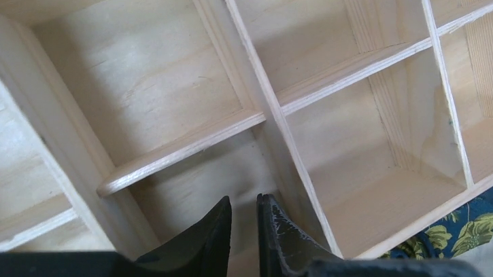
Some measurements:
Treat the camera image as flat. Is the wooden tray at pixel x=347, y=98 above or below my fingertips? above
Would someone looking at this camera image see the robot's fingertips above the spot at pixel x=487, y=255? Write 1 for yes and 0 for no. 1
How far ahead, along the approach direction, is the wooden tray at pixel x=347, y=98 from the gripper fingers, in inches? 2.3 inches
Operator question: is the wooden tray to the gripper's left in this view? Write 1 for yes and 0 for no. 0
